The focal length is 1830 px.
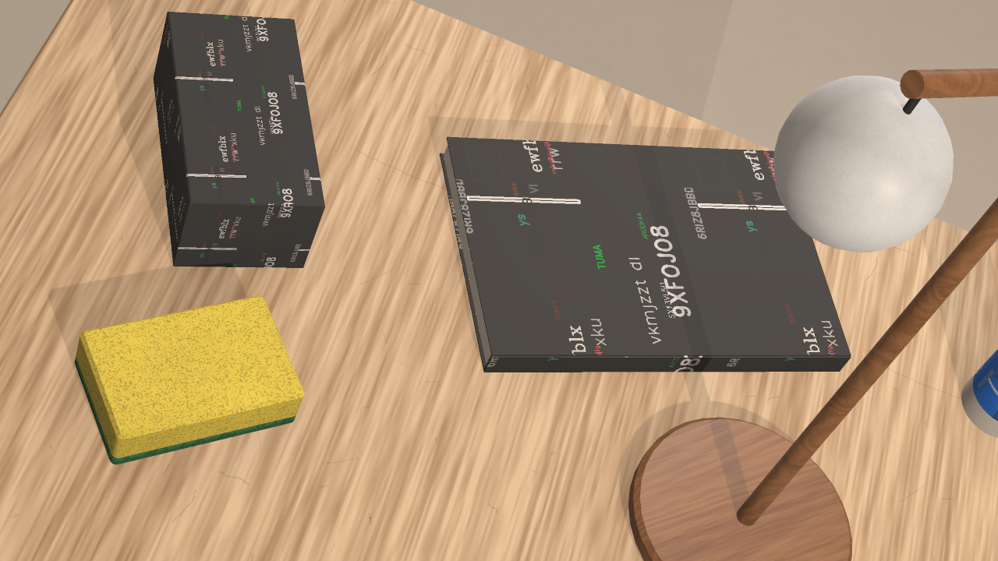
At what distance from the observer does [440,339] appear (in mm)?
1057

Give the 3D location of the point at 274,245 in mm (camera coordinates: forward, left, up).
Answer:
(1032, 127, 20)

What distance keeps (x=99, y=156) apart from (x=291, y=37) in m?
0.131

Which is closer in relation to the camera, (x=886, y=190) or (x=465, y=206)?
(x=886, y=190)

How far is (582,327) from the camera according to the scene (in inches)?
42.10

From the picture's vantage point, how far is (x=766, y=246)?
1.149 metres

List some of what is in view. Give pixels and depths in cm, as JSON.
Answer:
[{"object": "ball", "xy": [862, 164], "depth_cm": 65.7}, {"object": "box", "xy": [236, 142], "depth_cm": 101.7}]

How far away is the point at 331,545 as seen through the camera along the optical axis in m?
0.960

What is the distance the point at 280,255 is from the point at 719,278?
0.894 feet

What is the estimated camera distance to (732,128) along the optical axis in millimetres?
2546

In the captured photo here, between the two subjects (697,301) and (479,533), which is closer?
(479,533)

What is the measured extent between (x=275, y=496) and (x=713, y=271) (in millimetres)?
319

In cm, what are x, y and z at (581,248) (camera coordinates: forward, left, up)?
(110.3, -5.0, 1.9)

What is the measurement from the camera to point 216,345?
97.5cm

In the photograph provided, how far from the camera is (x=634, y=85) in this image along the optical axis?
253.9 cm

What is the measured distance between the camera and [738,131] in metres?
2.547

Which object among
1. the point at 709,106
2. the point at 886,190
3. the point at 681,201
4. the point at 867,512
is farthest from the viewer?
the point at 709,106

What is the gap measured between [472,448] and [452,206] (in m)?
0.169
